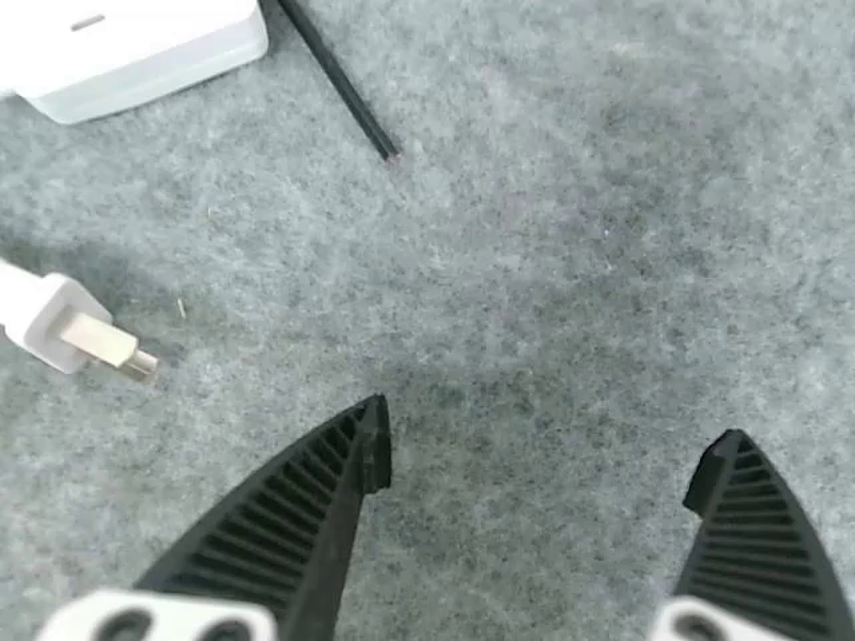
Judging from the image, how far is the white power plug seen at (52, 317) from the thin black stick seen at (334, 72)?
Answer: 78 mm
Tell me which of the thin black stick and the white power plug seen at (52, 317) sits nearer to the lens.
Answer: the white power plug
